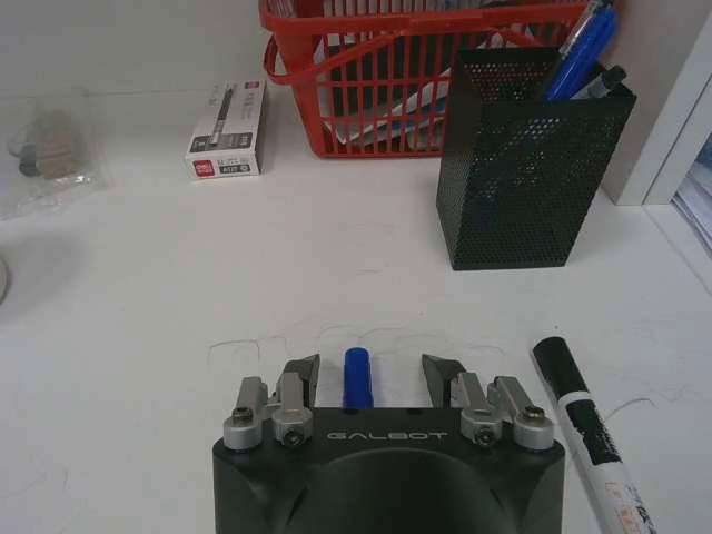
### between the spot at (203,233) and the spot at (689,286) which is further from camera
The spot at (203,233)

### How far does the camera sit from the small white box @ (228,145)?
About 355 mm

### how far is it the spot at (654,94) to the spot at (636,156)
About 39 mm

